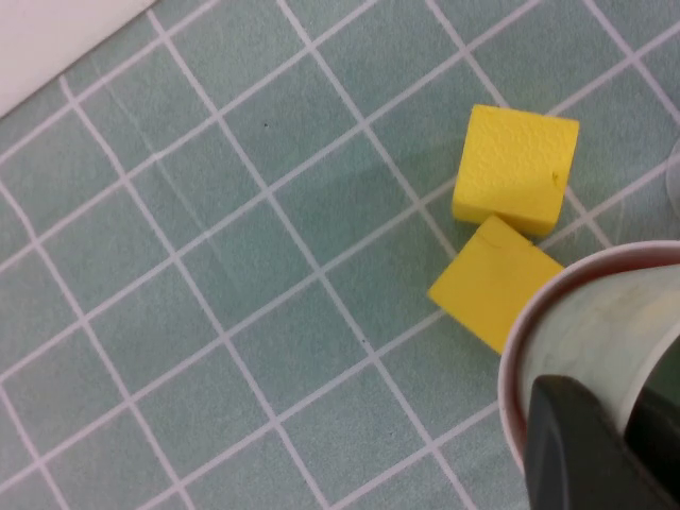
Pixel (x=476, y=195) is 4.1 cm above the tabletop.
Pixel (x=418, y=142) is 0.0 cm above the tabletop.
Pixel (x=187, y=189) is 0.0 cm above the tabletop.
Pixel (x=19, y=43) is 2.0 cm above the tabletop.
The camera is 27.3 cm above the tabletop.
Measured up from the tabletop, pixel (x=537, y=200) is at 4.1 cm.
